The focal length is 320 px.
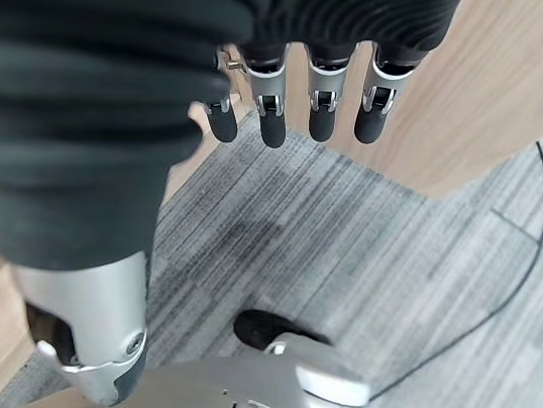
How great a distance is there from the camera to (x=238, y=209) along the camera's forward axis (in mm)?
653

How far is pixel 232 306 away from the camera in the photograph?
0.61 metres

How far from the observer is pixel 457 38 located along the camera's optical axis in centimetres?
30.9

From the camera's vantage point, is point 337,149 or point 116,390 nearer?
point 116,390

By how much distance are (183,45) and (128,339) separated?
0.07 m

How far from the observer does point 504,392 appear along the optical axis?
0.59 metres

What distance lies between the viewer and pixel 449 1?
7.9cm

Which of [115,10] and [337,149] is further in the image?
[337,149]

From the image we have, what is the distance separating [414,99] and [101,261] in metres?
0.43

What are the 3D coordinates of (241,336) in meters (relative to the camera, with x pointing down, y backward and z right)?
(0.246, -0.583, -0.055)

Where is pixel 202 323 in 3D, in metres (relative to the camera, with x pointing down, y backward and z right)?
(0.230, -0.604, -0.132)

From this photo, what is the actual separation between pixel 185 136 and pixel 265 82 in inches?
4.42

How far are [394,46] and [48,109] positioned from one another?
0.12 meters

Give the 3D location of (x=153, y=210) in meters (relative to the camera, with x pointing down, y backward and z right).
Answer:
(0.001, -0.071, -0.026)

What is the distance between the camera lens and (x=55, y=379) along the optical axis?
57.8 cm

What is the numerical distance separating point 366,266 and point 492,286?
241 mm

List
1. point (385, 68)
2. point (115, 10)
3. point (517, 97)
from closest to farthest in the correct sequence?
point (115, 10), point (385, 68), point (517, 97)

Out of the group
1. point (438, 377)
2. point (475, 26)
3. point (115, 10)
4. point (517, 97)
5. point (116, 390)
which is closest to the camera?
point (115, 10)

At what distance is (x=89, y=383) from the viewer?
83 mm

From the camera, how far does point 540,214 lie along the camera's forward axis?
0.66m

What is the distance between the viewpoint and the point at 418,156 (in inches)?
20.09

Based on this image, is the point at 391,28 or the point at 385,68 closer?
the point at 391,28

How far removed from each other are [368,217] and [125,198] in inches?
24.91
